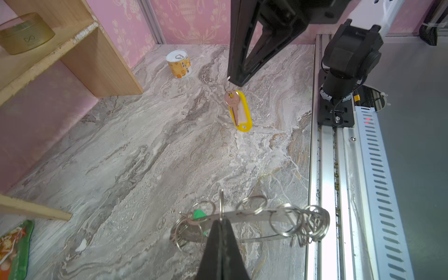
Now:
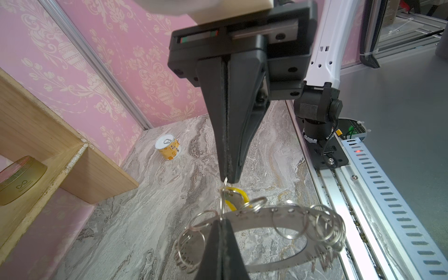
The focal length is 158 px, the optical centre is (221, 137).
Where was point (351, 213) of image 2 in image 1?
[334, 167]
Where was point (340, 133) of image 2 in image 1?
[358, 99]
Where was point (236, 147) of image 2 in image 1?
moved
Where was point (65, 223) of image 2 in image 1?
[71, 103]
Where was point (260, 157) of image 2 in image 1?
[268, 99]
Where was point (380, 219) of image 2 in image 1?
[359, 177]
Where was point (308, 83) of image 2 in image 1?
[352, 23]
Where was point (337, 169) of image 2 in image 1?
[338, 129]
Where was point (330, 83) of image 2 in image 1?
[378, 27]
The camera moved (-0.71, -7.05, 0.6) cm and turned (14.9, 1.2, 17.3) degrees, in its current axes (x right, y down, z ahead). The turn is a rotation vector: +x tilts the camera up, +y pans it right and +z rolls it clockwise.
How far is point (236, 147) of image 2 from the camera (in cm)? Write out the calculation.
In image 1: it moved, so can't triangulate
Depth ≈ 10.4 cm
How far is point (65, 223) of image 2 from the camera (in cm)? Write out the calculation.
In image 1: (71, 103)
Lens distortion: small, but non-square pixels can throw off triangulation
Depth ≈ 50.4 cm
